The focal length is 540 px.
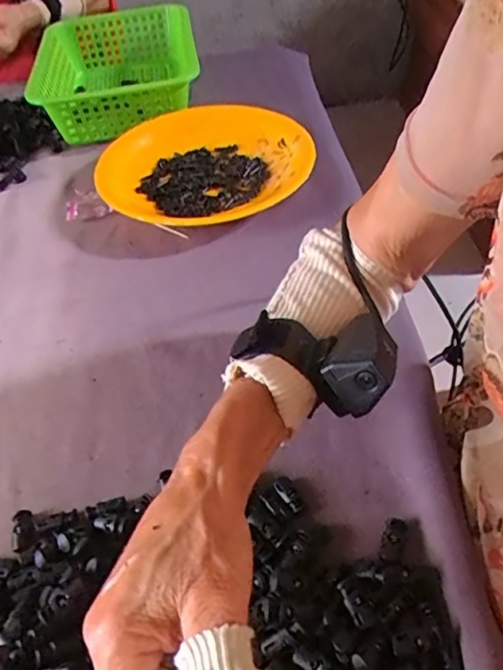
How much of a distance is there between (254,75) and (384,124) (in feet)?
3.847

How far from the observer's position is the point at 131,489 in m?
0.387

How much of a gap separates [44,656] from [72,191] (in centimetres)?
50.7

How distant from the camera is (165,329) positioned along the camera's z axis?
0.490 meters

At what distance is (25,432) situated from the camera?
42.3 centimetres

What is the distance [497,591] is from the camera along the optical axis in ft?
0.981

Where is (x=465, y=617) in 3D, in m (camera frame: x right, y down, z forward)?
(0.119, 0.157, 0.299)

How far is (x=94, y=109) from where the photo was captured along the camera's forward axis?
69.4 cm

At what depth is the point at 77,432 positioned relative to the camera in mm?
421

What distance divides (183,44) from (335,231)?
1.951 feet

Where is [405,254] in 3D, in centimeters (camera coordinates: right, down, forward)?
(9.9, -5.2, 34.5)

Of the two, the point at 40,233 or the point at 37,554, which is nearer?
the point at 37,554

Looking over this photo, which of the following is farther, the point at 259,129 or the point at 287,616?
the point at 259,129

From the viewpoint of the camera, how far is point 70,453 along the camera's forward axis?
409 mm

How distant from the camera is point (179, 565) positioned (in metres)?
0.209

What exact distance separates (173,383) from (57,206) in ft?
1.046

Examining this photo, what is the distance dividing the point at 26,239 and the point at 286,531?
435 millimetres

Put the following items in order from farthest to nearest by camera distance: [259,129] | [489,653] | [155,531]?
1. [259,129]
2. [489,653]
3. [155,531]

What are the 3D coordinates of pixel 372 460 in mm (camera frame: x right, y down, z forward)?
(87, 90, 385)

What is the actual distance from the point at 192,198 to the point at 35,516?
380mm

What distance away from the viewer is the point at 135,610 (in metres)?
0.202

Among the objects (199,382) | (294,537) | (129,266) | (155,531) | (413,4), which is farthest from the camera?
(413,4)
